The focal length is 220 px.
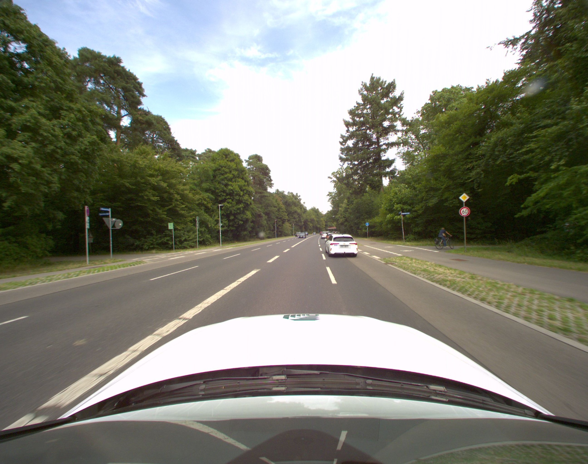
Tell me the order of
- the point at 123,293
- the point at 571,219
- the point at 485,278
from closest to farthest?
the point at 123,293
the point at 485,278
the point at 571,219

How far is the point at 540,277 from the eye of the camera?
667 centimetres

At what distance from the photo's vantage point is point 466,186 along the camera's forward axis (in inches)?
788

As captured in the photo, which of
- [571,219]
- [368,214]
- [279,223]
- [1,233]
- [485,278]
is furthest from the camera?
[279,223]

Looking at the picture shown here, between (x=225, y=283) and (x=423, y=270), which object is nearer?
(x=225, y=283)

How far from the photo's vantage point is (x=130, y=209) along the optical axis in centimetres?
2317

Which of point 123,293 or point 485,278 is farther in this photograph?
point 485,278

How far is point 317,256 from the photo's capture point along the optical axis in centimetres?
1384

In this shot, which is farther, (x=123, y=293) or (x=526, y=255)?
(x=526, y=255)

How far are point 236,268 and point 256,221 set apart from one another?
43624 mm

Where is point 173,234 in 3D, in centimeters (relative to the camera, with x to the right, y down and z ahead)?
(-1274, 41, 2250)

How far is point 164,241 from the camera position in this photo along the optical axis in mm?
22747

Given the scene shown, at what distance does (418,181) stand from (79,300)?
31372mm

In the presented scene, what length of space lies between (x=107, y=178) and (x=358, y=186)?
3239cm

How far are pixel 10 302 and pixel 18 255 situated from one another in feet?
40.1

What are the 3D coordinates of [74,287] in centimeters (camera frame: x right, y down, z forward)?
(-642, 161, 633)

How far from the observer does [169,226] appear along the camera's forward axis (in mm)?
26289

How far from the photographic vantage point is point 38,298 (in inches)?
208

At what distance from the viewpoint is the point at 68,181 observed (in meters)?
14.6

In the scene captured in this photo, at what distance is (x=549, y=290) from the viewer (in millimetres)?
5332

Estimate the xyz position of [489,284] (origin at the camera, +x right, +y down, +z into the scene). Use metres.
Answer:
(5.09, 1.43, 5.86)

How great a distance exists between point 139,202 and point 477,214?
33.9 m

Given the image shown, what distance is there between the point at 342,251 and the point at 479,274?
619 centimetres
